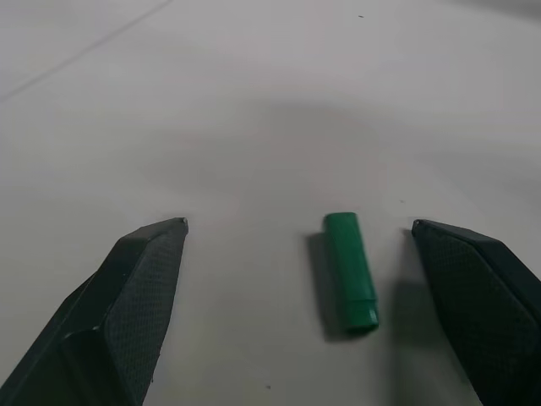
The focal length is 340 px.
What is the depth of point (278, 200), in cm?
11.2
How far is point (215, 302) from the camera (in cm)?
9.2
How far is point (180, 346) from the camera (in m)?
0.085
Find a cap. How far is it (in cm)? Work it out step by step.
Location: (350, 270)
Edges: (338, 212), (362, 333)
Apparent size = √((362 - 338)² + (333 - 212)²) = 123 px
Real size ≈ 3.4 cm
Distance = focal length × real size / apparent size = 340 × 3.4 / 123 = 9.4 cm
